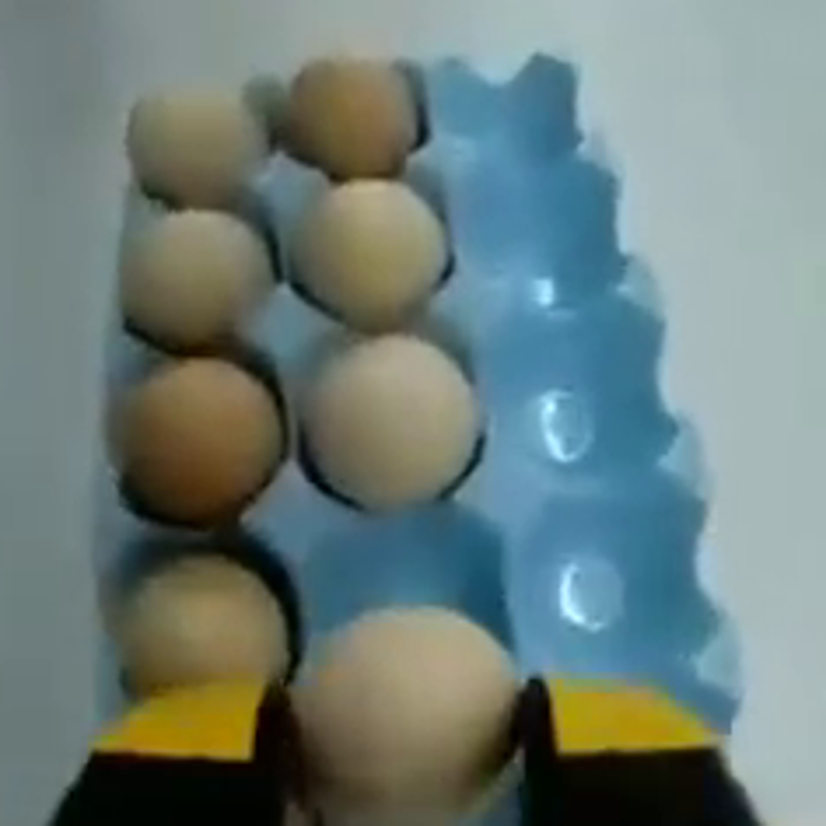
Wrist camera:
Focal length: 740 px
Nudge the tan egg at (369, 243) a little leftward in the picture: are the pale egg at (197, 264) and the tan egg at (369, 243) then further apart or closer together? closer together
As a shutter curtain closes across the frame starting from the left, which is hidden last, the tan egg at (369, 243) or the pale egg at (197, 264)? the tan egg
